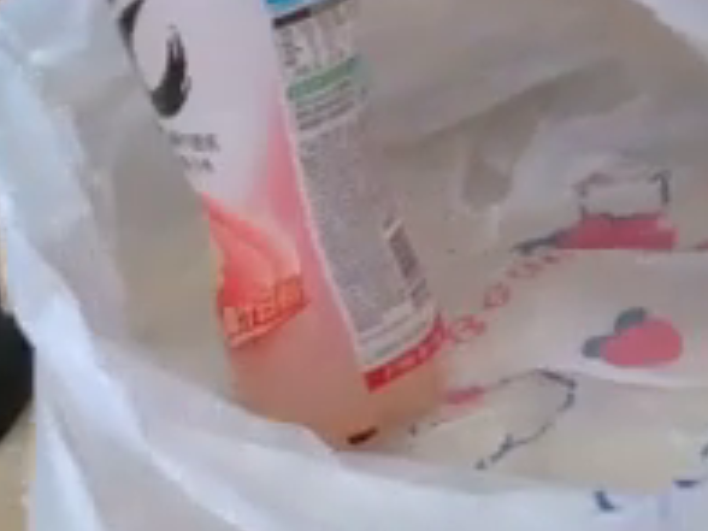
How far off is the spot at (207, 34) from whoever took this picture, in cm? 31 cm.
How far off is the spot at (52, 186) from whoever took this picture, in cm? 36 cm.
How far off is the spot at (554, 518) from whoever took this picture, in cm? 29 cm.
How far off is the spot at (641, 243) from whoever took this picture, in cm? 45 cm.
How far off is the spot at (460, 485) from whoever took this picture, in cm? 32 cm.
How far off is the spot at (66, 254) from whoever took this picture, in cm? 35 cm.
